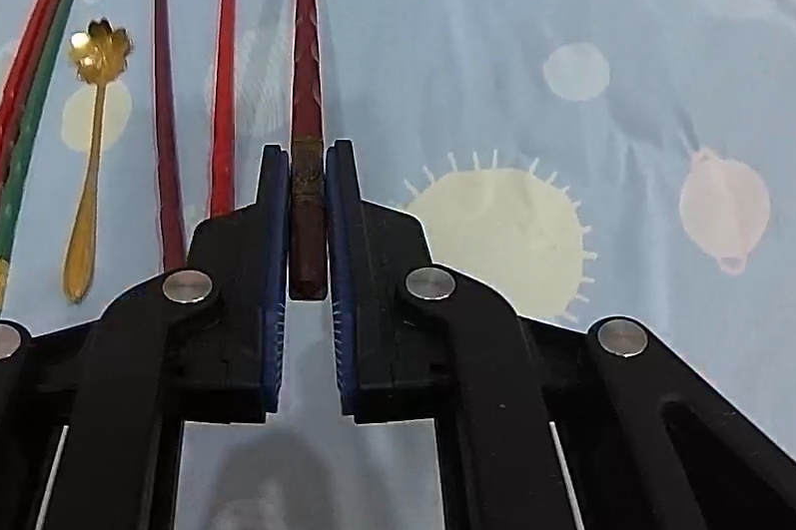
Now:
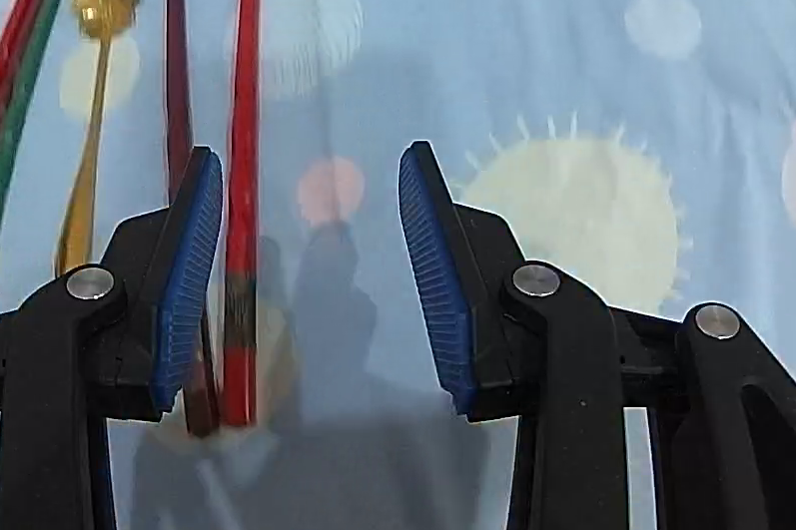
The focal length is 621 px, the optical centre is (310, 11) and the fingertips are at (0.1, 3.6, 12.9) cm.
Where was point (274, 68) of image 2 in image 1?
[246, 109]
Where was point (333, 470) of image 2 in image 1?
[316, 471]
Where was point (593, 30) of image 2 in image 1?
[517, 77]
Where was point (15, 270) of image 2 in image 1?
[24, 283]
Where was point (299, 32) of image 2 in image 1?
[267, 78]
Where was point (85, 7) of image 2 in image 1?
[82, 56]
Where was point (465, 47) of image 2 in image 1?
[406, 92]
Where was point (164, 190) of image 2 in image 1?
[155, 212]
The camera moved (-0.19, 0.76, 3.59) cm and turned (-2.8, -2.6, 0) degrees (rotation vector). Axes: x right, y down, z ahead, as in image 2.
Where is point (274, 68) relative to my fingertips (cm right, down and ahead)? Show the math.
Same point in image 1: (246, 109)
Lens distortion: too large to triangulate
Depth ≈ 19.0 cm
Right of the camera = (x − centre x) × depth ÷ focal length = (274 − 310) × 19.0 ÷ 621 = -1.1 cm
Down from the camera = (y − centre y) × depth ÷ focal length = (68 − 11) × 19.0 ÷ 621 = 1.7 cm
From the fingertips = (right, down, depth) − fingertips = (-1.1, 1.7, 19.0) − (0.1, 3.6, 12.9) = (-1.2, -1.9, 6.1) cm
Between the fingers? no
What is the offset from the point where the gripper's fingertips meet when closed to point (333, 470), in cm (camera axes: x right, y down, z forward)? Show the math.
Same point in image 1: (316, 471)
Lens distortion: too large to triangulate
Depth ≈ 11.5 cm
Right of the camera ≈ 0.5 cm
Down from the camera ≈ 10.7 cm
From the fingertips = (right, down, depth) − fingertips = (0.5, 10.7, 11.5) − (0.1, 3.6, 12.9) = (0.4, 7.1, -1.4) cm
Between the fingers? no
